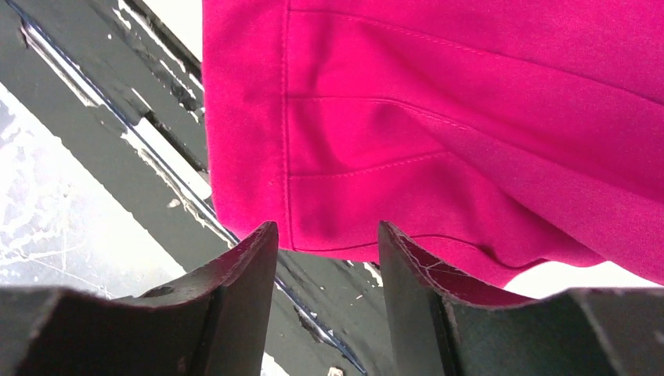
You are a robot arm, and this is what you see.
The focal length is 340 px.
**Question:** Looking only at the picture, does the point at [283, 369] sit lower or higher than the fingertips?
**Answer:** lower

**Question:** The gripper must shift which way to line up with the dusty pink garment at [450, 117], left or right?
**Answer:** right

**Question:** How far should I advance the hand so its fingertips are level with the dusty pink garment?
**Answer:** roughly 2.4 in

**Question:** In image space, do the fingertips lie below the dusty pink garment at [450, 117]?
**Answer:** yes

